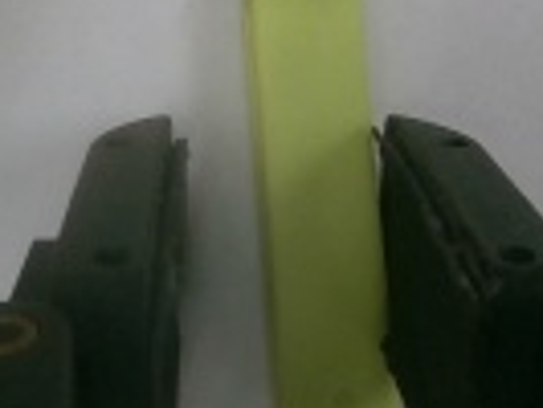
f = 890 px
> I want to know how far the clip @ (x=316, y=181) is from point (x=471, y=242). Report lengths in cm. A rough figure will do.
2 cm
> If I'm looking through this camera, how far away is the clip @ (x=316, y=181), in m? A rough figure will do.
0.09 m
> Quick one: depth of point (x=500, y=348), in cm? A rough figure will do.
7 cm
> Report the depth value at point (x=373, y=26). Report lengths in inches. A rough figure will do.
5 in
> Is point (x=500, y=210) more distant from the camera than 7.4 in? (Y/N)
N
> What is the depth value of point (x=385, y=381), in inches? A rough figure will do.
4 in
